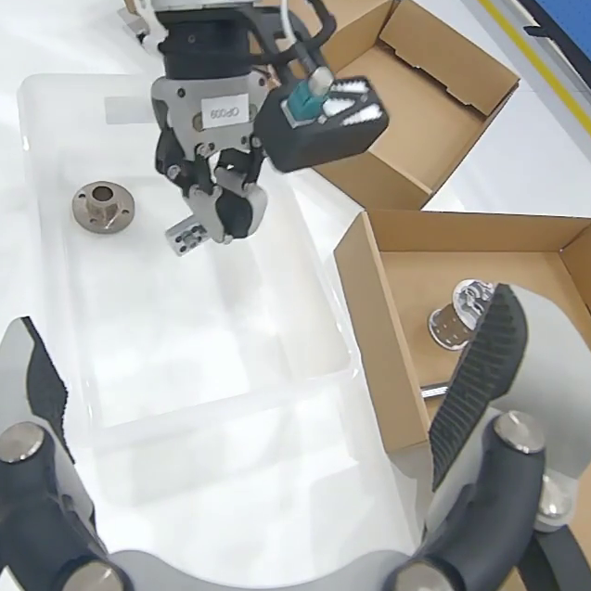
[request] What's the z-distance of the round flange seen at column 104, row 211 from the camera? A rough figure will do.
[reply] 15 in
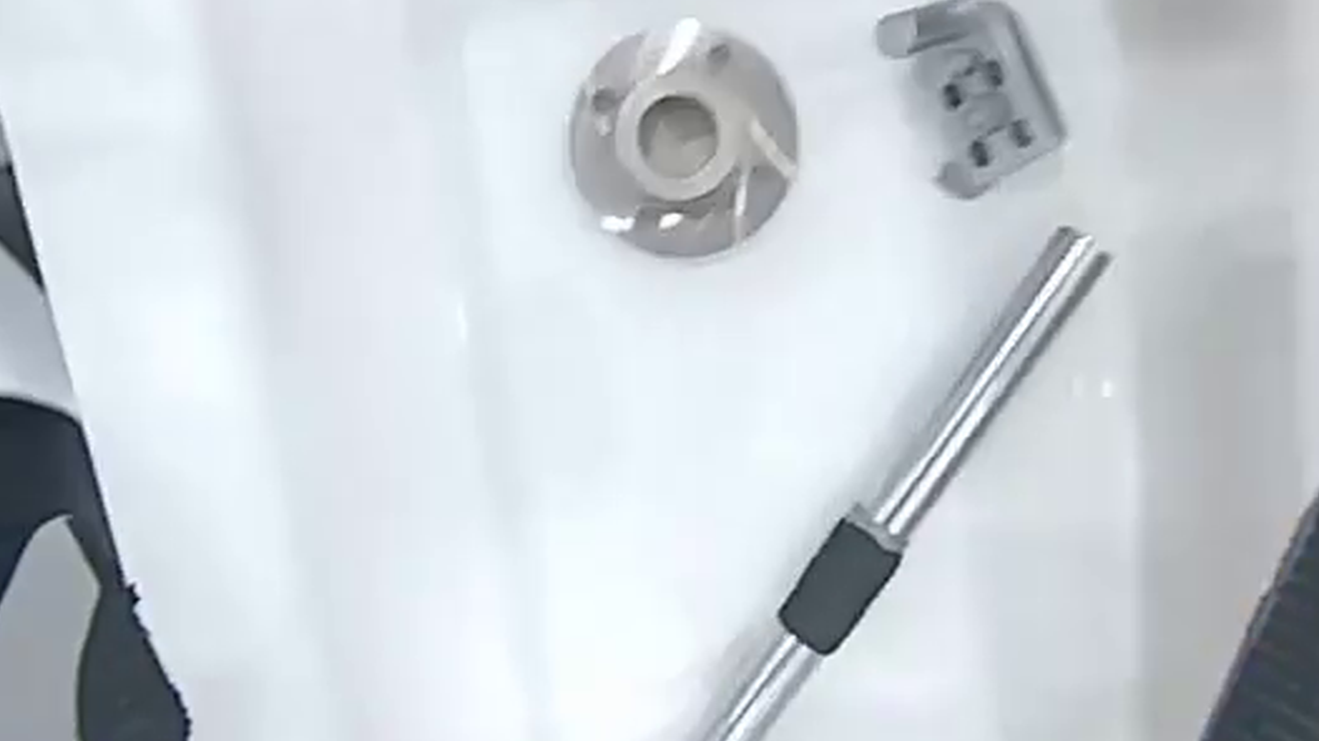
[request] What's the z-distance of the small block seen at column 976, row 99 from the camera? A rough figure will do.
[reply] 12 in
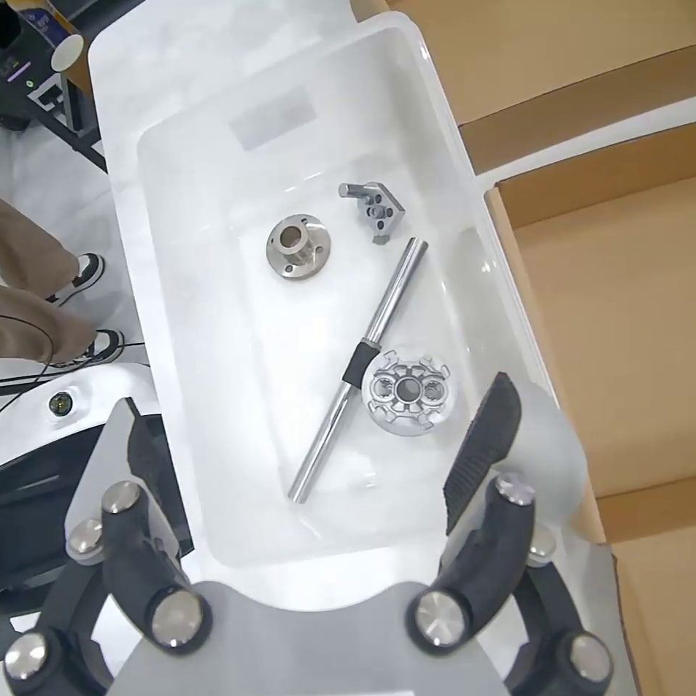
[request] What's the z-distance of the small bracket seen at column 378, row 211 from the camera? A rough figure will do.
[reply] 11 in
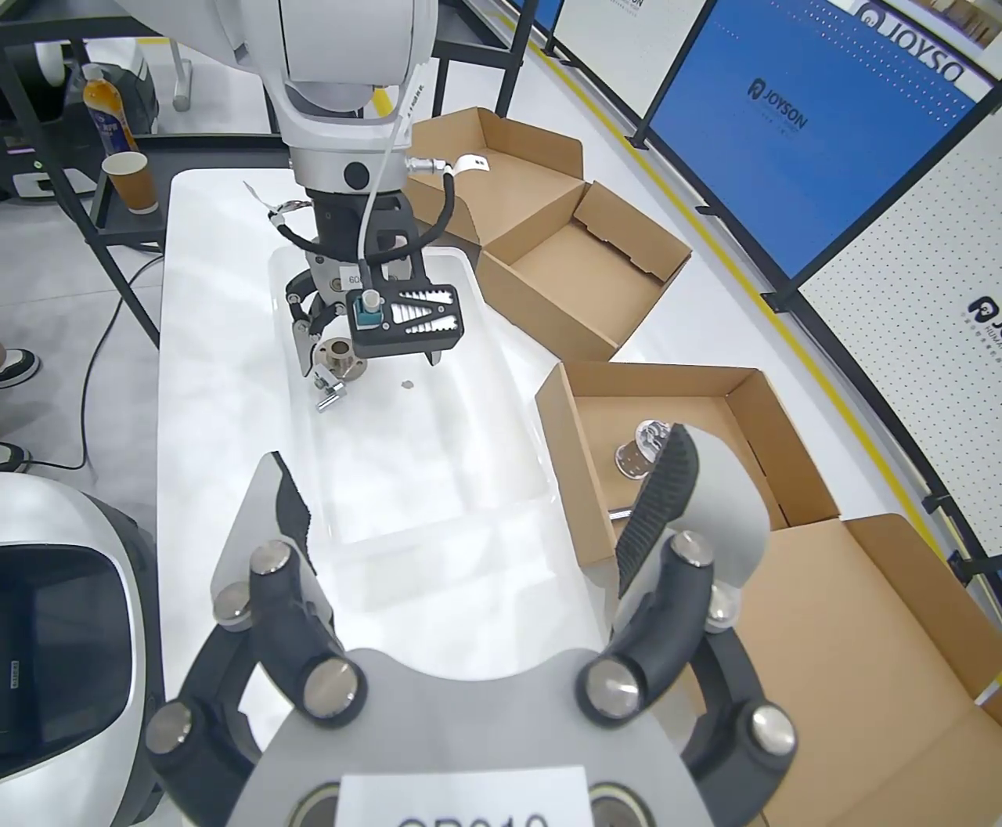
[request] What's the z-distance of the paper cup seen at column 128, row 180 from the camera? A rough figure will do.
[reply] 26 in
